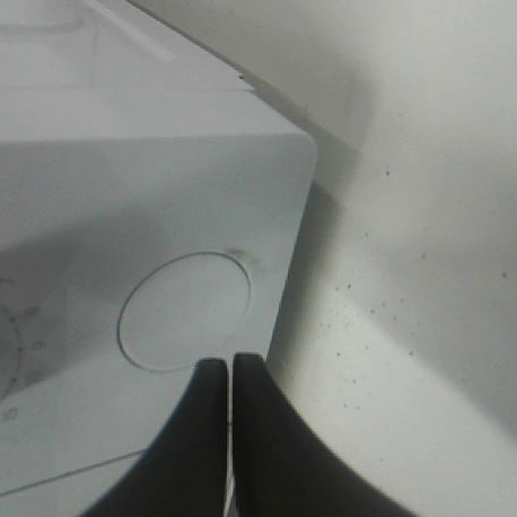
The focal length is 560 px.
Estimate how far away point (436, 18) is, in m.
0.119
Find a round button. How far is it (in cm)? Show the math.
Pixel: (185, 312)
Opposite edges: (117, 335), (251, 287)
Size in the image = √((251 − 117)² + (335 − 287)²) = 142 px
True size ≈ 3.5 cm
Distance = focal length × true size / size in the image = 560 × 3.5 / 142 = 13.8 cm
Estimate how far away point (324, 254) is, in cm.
15.9
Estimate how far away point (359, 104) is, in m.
0.142
